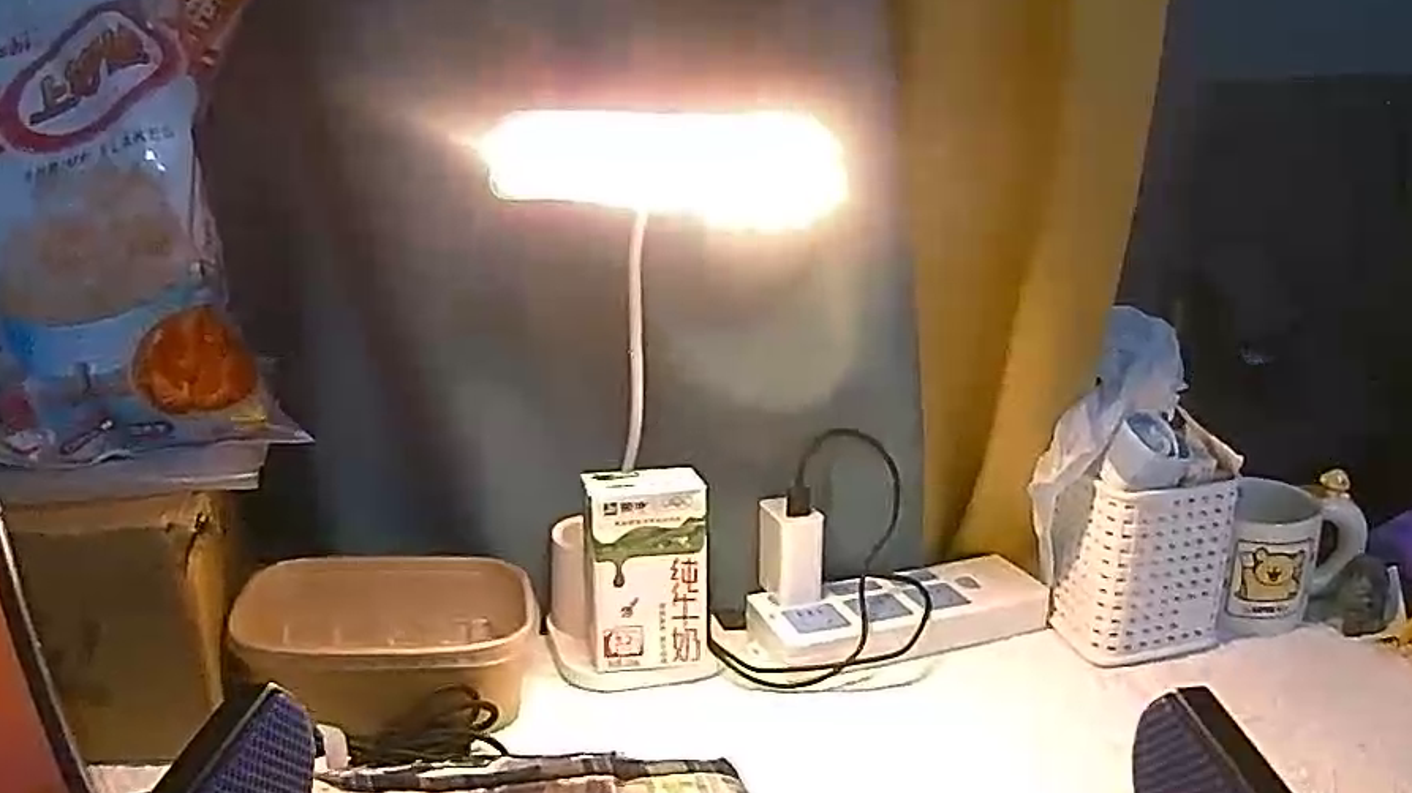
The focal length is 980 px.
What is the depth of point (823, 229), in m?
0.495
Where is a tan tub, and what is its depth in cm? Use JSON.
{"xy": [386, 631], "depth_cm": 46.6}
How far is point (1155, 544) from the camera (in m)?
0.521
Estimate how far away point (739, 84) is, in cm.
46.1
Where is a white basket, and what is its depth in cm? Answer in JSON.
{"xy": [1145, 559], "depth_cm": 52.3}
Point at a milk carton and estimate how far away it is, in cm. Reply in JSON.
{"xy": [647, 575], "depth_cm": 51.7}
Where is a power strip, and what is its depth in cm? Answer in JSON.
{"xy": [892, 615], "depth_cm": 56.4}
